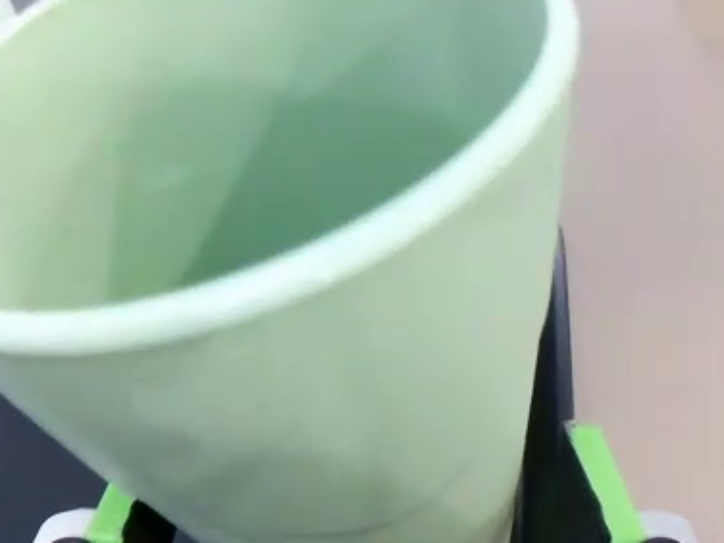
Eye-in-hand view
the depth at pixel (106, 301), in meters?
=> approx. 0.118 meters
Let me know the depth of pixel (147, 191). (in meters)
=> approx. 0.117 meters
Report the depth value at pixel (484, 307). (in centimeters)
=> approx. 6.2 centimeters
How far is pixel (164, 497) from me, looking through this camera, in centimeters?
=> approx. 7.7 centimeters
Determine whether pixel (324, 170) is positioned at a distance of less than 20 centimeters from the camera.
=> yes
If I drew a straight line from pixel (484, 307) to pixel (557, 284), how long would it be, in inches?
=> approx. 7.1 inches
